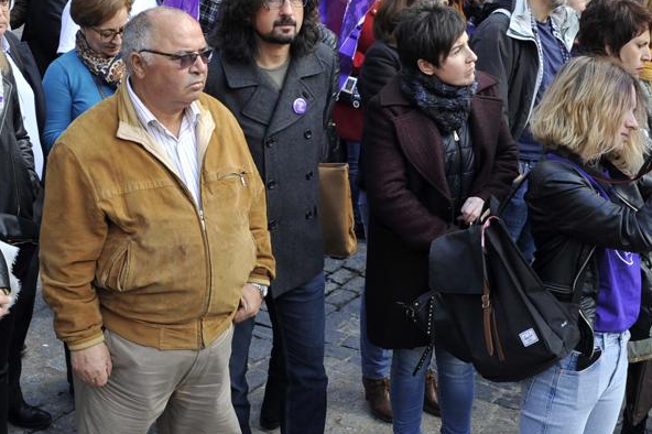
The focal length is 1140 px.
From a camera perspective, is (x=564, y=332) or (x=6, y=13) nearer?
(x=564, y=332)

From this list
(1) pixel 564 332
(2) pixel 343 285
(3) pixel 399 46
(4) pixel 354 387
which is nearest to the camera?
(1) pixel 564 332

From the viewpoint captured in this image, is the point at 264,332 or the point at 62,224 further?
the point at 264,332

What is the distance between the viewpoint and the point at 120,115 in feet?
11.2

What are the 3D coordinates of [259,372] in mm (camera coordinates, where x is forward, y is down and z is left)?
(5552, 744, 321)

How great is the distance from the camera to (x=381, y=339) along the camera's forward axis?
14.2ft

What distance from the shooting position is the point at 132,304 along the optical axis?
11.5 feet

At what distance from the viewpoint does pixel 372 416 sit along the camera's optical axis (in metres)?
5.19

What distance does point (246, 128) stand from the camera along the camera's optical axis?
161 inches

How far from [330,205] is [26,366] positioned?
196cm

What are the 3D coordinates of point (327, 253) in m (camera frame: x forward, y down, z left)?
(4.43, 0.14, -0.01)

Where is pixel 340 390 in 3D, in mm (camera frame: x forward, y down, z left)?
(5426, 808, -69)

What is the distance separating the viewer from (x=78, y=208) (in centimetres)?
337

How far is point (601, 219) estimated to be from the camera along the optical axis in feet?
10.9

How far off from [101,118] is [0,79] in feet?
2.22

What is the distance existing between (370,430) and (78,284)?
203cm

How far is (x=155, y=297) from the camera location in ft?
11.4

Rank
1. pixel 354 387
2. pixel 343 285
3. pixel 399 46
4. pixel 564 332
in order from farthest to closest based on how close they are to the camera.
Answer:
1. pixel 343 285
2. pixel 354 387
3. pixel 399 46
4. pixel 564 332

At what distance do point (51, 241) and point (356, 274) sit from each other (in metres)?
3.63

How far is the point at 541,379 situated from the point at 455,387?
2.70ft

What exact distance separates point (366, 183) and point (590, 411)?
1.21 meters

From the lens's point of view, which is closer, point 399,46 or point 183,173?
point 183,173

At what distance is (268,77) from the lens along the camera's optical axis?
4140mm
